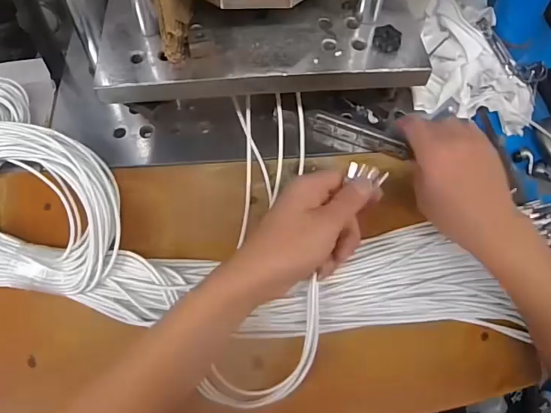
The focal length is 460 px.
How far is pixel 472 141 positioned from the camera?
1.217ft

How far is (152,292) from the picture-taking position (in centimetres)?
36.3

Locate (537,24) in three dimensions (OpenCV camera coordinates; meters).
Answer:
(0.319, -0.196, 0.452)

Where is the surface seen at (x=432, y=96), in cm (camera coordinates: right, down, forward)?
(17.4, -11.4, 47.6)

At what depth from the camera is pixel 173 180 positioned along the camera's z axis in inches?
17.49

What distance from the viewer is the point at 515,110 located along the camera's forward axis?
469 millimetres

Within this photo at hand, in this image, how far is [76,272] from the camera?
352 mm

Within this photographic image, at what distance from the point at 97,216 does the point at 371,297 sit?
9.44 inches

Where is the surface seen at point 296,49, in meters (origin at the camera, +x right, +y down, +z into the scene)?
(0.019, -0.126, 0.359)

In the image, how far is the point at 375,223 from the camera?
418mm

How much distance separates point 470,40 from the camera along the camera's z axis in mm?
473

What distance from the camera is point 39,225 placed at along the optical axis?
0.41m

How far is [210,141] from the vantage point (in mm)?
472

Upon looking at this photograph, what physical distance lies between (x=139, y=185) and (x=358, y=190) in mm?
222
